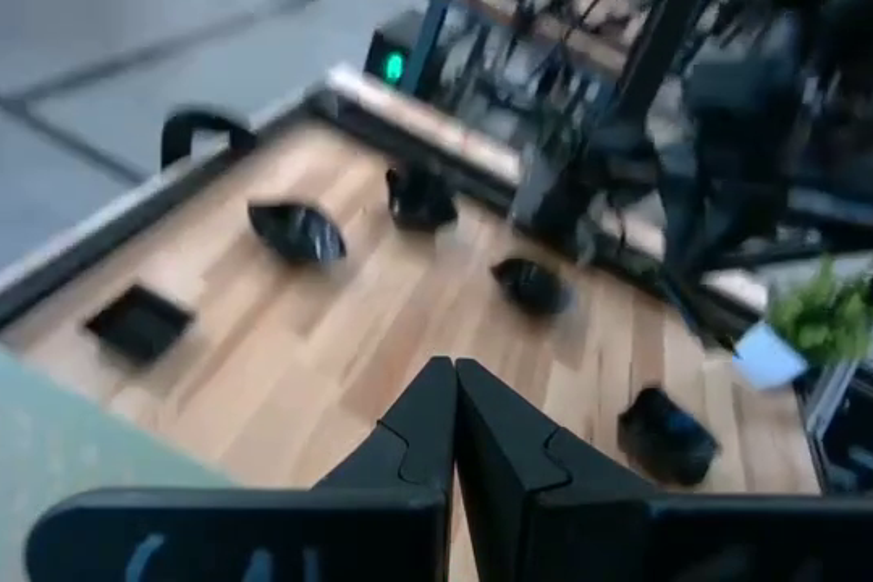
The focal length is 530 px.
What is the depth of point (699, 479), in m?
0.47
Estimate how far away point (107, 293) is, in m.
0.43
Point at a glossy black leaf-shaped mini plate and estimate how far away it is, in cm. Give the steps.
Location: (535, 291)
Endpoints: (505, 259), (558, 313)
Size in the image = √((558 − 505)² + (313 − 259)²) = 76 px
Real size ≈ 8.4 cm
Depth = focal length × real size / size in the image = 530 × 8.4 / 76 = 58.6 cm
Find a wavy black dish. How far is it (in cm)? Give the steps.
Location: (296, 228)
Endpoints: (256, 233), (340, 233)
Size in the image = 340 − 256 = 84 px
Real size ≈ 8.3 cm
Depth = focal length × real size / size in the image = 530 × 8.3 / 84 = 52.4 cm
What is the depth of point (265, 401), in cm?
41.1
